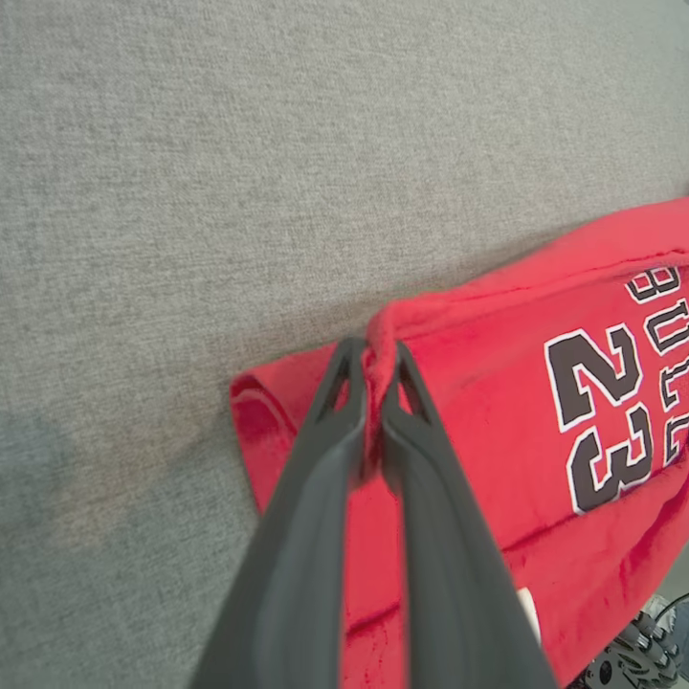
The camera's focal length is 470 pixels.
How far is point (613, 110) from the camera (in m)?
0.299
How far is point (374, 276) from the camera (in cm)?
17.0
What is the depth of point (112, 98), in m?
0.131
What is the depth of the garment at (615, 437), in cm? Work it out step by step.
Actual span ≈ 20.1 cm
Edges: (614, 634), (618, 212)
Span in the image = sqrt((618 - 614)^2 + (634 - 212)^2) = 422 px
Depth = focal length * actual span / span in the image = 470 * 20.1 / 422 = 22.4 cm
